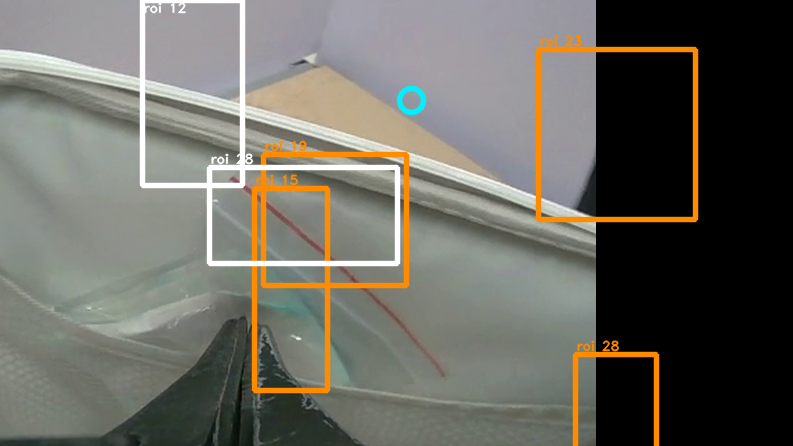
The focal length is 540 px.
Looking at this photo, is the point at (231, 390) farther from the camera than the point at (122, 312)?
Nope

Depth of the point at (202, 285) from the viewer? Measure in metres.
Roughly 0.157 meters

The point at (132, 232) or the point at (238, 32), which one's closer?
The point at (132, 232)

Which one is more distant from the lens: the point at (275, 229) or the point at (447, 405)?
The point at (447, 405)

